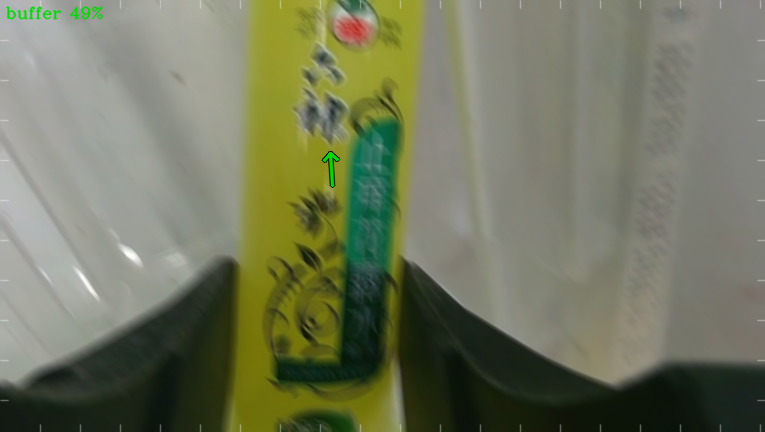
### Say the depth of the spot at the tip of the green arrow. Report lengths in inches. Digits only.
5

